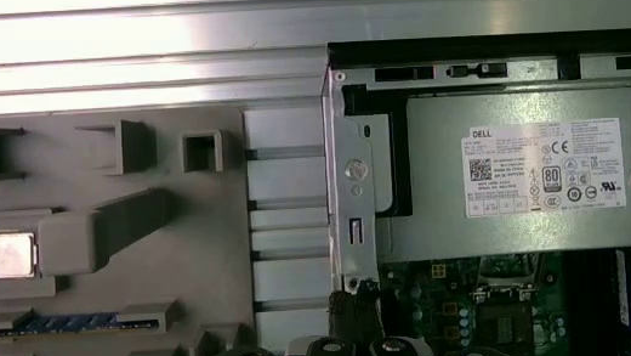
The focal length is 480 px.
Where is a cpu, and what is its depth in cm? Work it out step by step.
Position in the image: (13, 255)
Edges: (13, 232), (13, 277)
Size in pixels = 277 - 232 = 45 px
True size ≈ 3.4 cm
Depth = focal length · true size / size in pixels = 480 · 3.4 / 45 = 36.3 cm
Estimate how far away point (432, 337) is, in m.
0.362
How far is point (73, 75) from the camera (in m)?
0.383
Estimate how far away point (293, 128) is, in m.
0.384
